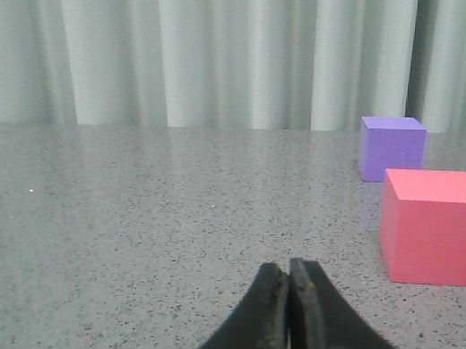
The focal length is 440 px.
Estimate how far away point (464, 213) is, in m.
0.27
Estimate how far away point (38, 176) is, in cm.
47.2
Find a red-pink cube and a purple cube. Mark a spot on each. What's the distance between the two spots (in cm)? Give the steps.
Red-pink cube: at (439, 213), depth ~ 27.1 cm
Purple cube: at (392, 141), depth ~ 45.5 cm
Offset in the image plane ~ 6.7 cm
Depth offset = 45.5 - 27.1 = 18.4 cm
Distance = sqrt(offset in the image plane**2 + depth offset**2) = sqrt(6.7**2 + 18.4**2) = 19.6 cm
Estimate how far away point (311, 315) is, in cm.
8.9
